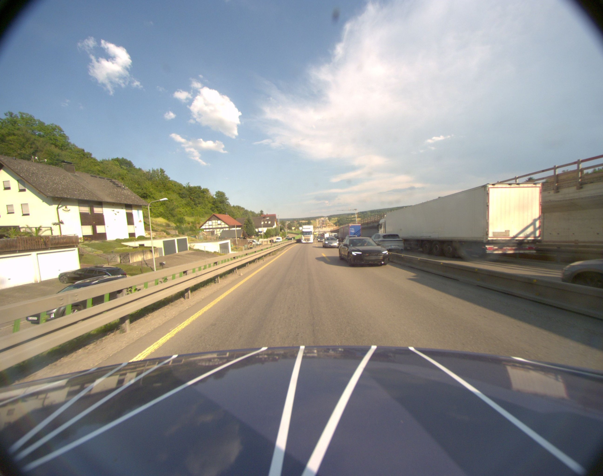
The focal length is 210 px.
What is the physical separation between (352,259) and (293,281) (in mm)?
4450

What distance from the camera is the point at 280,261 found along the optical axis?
1477 centimetres

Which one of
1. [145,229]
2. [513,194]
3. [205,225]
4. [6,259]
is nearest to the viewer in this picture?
[513,194]

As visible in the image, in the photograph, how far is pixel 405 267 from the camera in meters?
10.2

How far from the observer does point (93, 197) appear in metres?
28.3

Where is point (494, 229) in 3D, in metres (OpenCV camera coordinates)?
(9.00, -0.48, 9.96)

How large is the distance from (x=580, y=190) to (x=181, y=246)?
41182mm

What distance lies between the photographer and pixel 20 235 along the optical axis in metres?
16.7

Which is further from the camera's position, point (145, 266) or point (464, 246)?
point (145, 266)

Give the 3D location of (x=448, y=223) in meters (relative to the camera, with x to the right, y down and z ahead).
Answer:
(9.19, -1.06, 13.32)

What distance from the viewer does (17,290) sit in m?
15.5

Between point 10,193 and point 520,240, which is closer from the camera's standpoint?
point 520,240

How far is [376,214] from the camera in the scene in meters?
46.6

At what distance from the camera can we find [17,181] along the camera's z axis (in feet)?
80.9

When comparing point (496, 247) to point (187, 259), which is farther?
point (187, 259)

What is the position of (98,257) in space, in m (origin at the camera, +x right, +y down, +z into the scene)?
(-22.30, 1.90, 23.12)

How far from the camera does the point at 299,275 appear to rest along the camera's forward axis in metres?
9.05

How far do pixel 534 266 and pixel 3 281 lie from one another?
33622 millimetres

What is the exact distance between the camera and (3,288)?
50.5 feet

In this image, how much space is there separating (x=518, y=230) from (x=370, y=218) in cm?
4268

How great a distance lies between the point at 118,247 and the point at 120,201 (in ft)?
28.8

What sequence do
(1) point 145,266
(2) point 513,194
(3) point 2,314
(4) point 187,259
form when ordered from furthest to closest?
(4) point 187,259, (1) point 145,266, (3) point 2,314, (2) point 513,194

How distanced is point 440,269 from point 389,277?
175 cm
